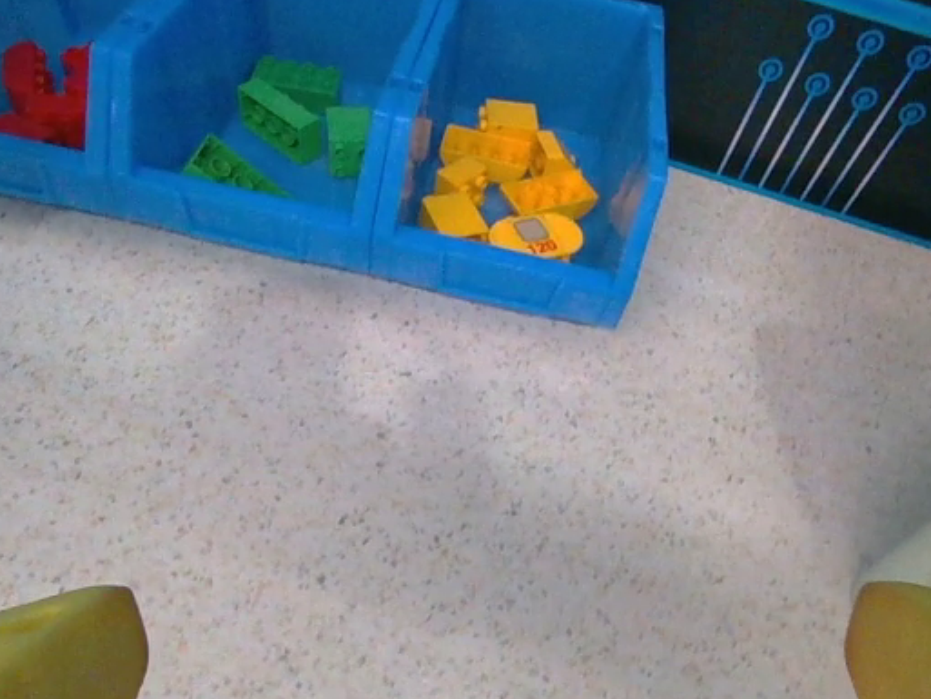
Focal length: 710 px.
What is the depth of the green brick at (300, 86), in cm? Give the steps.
Physical size ≈ 6.3 cm
Edges: (254, 78), (340, 93)
Size in pixels = √((340 − 254)² + (93 − 78)²) = 87 px
Depth = focal length × physical size / size in pixels = 710 × 6.3 / 87 = 51.4 cm
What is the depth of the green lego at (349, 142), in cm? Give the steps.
Physical size ≈ 4.9 cm
Edges: (349, 108), (349, 177)
Size in pixels = 177 − 108 = 69 px
Depth = focal length × physical size / size in pixels = 710 × 4.9 / 69 = 50.4 cm
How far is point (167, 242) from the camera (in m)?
0.448
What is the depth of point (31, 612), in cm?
8.2
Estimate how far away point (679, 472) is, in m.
0.403
